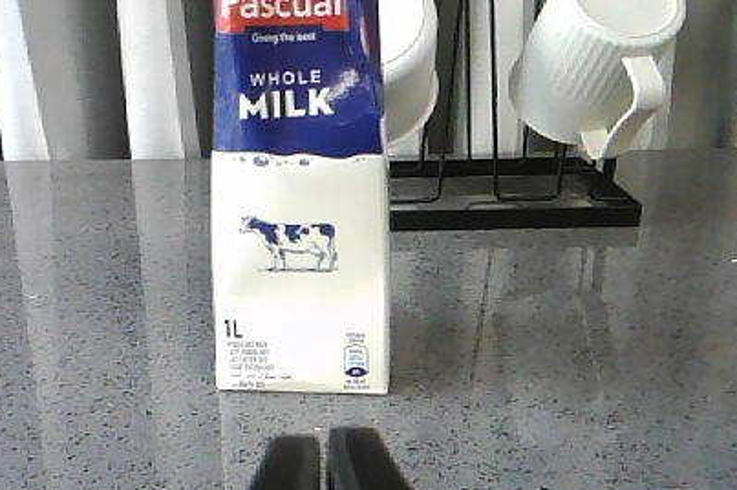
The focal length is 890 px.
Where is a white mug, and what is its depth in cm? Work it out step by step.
Location: (586, 74)
Edge pixels: (537, 17), (663, 80)
Span in pixels = √((663 - 537)² + (80 - 17)²) = 141 px
Physical span ≈ 8.5 cm
Distance from the camera = focal length × physical span / span in pixels = 890 × 8.5 / 141 = 53.7 cm
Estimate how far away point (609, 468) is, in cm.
34.1
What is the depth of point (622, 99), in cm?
54.1
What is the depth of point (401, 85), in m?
0.523
